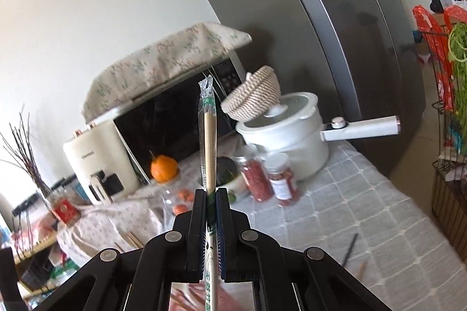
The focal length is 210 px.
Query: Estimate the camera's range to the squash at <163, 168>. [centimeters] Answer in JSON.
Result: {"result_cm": 57.7}
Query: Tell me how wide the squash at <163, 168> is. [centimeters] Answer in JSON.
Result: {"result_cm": 8.1}
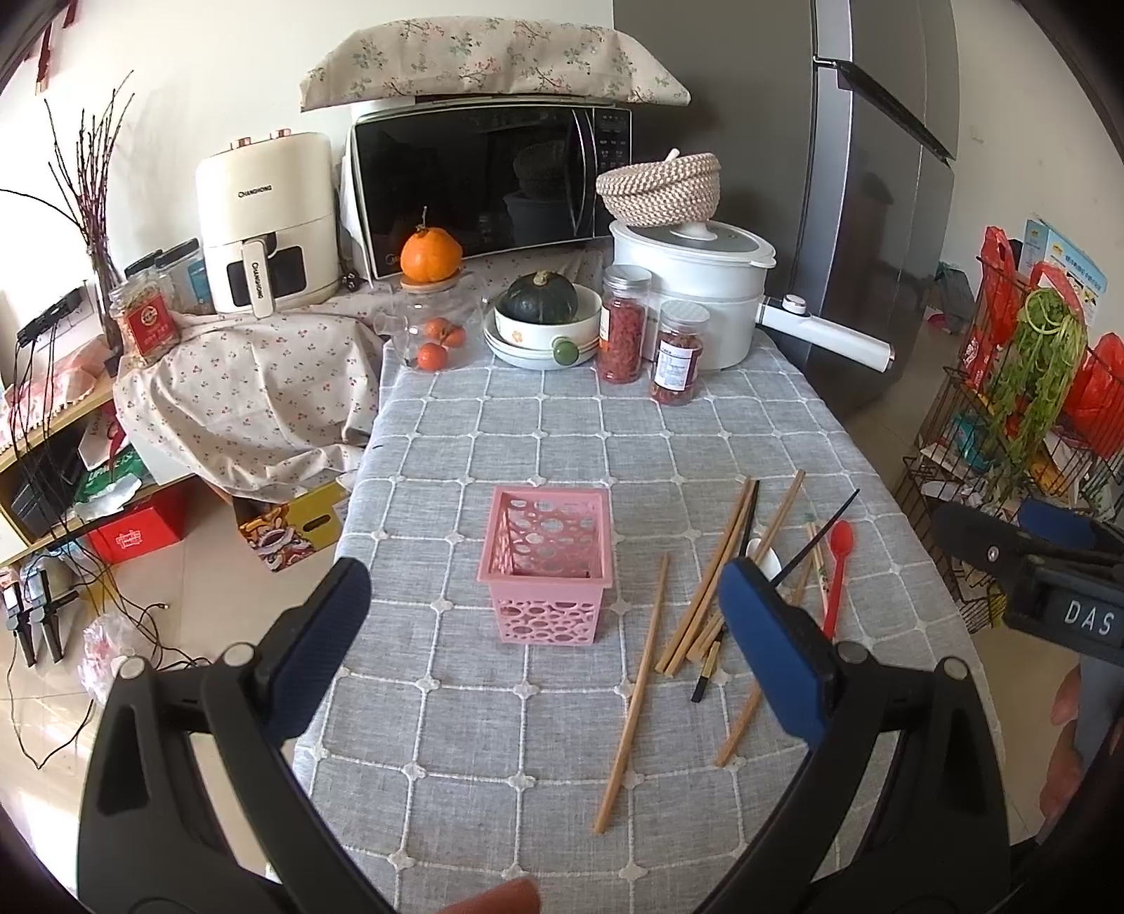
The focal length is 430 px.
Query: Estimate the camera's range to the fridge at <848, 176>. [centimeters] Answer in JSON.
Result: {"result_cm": 42.9}
